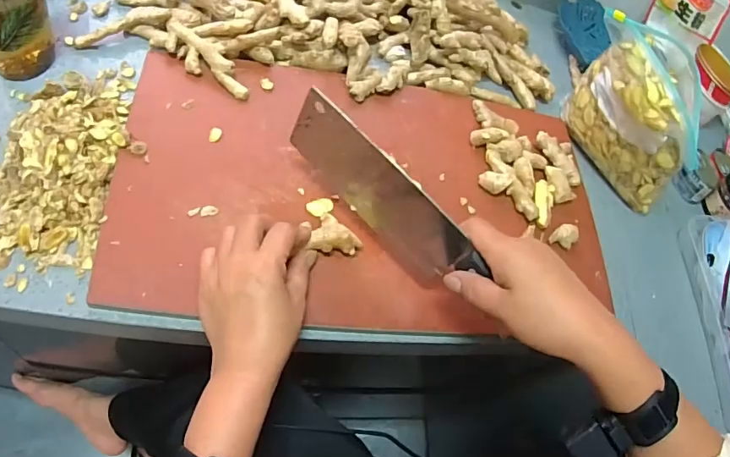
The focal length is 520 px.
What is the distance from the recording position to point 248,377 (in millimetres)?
365

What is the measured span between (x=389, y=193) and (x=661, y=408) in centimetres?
27.6

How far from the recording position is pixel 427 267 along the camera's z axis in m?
0.441

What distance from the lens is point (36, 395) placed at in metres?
0.719

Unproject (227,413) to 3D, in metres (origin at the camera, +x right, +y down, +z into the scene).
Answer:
(-0.097, 0.136, 0.352)

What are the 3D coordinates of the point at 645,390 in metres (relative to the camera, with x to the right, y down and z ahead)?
(0.203, 0.114, 0.318)

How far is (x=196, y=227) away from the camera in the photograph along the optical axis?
44.3cm

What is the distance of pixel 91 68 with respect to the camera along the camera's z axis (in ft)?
1.655

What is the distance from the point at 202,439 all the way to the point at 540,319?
25.2 centimetres

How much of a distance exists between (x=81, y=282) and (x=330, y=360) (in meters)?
1.010

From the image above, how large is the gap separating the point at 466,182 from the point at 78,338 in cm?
63.0

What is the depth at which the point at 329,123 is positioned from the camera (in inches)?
16.08

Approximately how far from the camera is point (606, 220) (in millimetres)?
618

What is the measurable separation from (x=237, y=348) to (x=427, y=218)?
0.576 feet

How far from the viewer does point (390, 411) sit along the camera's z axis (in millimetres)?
1248

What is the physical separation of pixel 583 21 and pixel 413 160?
0.534 meters

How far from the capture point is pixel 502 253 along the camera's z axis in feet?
1.177

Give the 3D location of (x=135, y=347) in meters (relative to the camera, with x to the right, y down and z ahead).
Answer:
(-0.368, 0.196, 0.767)
